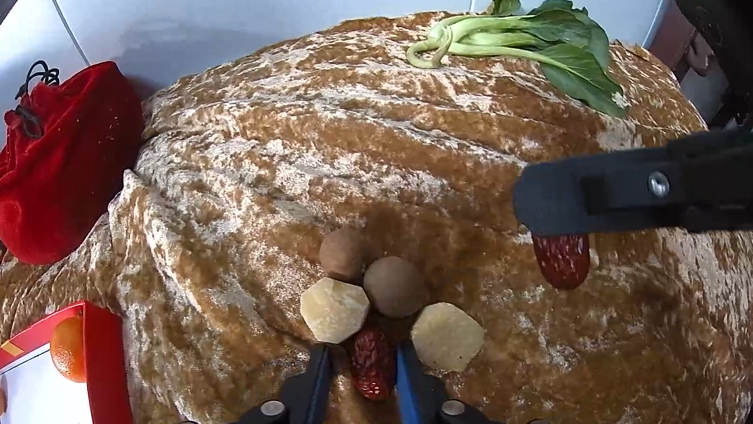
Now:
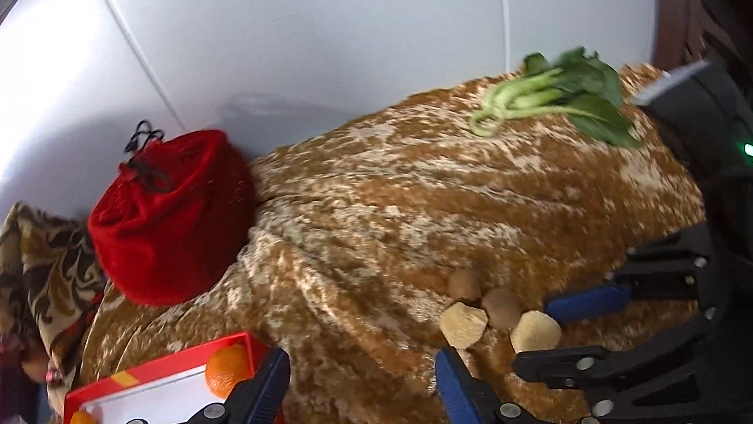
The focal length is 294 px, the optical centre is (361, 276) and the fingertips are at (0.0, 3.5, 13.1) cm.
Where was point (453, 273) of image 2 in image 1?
[331, 234]
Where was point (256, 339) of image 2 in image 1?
[106, 307]
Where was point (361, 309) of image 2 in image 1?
[206, 278]
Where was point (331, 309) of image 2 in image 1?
[175, 275]
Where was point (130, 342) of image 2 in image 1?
[19, 306]
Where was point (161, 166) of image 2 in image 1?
[40, 109]
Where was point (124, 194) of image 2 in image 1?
[10, 144]
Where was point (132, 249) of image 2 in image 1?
[9, 205]
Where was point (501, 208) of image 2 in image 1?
[422, 150]
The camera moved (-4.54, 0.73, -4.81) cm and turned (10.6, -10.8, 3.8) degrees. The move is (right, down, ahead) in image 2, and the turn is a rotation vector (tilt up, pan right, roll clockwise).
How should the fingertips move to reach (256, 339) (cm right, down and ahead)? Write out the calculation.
Match in image 1: (106, 307)
Lens distortion: too large to triangulate
Estimated depth ≈ 16.9 cm
Right of the camera ≈ -6.4 cm
Down from the camera ≈ 3.8 cm
Offset = (right, down, depth) - fingertips = (-6.4, 3.8, 16.9) - (0.0, 3.5, 13.1) = (-6.4, 0.3, 3.8) cm
Between the fingers? no
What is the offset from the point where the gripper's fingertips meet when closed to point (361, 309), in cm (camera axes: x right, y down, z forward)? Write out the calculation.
Match in image 1: (206, 278)
Lens distortion: too large to triangulate
Estimated depth ≈ 17.4 cm
Right of the camera = (x - centre x) · depth / focal length = (361 - 361) · 17.4 / 294 = 0.0 cm
Down from the camera = (y - centre y) · depth / focal length = (309 - 276) · 17.4 / 294 = 2.0 cm
Offset = (right, down, depth) - fingertips = (0.0, 2.0, 17.4) - (0.0, 3.5, 13.1) = (0.0, -1.5, 4.3) cm
Between the fingers? no
